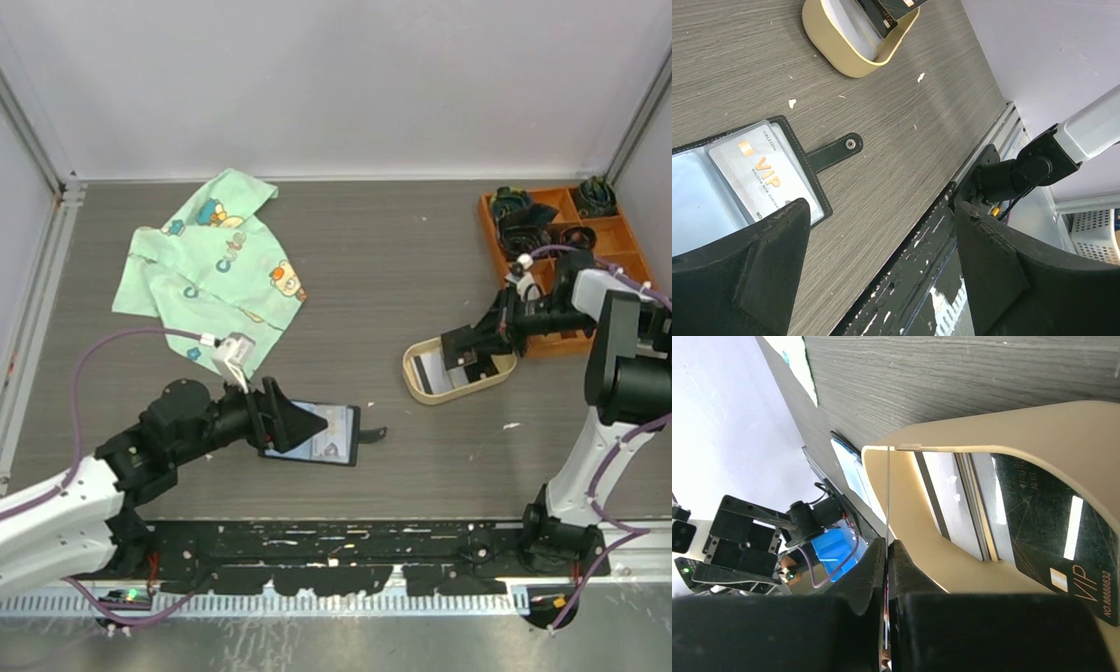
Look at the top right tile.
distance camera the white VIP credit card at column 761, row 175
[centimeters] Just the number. 23.8
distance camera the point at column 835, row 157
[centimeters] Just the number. 29.3
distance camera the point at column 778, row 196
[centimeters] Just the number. 24.5
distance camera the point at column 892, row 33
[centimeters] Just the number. 40.0
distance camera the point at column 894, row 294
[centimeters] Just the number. 32.3
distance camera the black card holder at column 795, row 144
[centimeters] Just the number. 27.4
